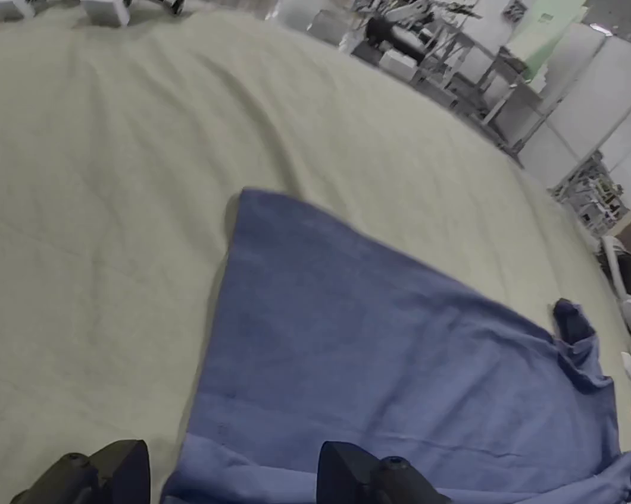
The distance from the camera to the spot at pixel (x=452, y=386) is 0.249 m.
The distance from the camera to the spot at pixel (x=421, y=459) is 0.196 m.
The distance from the camera to the spot at pixel (x=225, y=355) is 0.179 m.
The distance from the camera to the spot at pixel (x=352, y=18) is 4.158 m.
The distance from the camera to the spot at pixel (x=366, y=232) is 0.310 m.
The distance from the camera to the spot at pixel (x=424, y=55) is 3.350 m.
The spot at pixel (x=203, y=105) sits 0.334 m from the camera.
The direct distance between the spot at pixel (x=421, y=459) and the spot at pixel (x=352, y=18) works out to 5.293 m.
